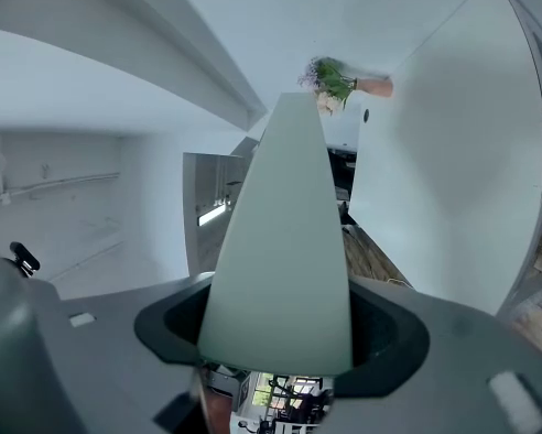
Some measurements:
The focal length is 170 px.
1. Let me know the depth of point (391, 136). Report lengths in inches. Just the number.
17.1
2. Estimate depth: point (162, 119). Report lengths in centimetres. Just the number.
78.0
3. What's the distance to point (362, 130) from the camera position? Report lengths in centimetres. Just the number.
68.5
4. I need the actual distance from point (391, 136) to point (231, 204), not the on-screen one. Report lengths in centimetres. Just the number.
475.6
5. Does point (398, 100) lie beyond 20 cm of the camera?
Yes
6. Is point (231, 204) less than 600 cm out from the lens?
Yes
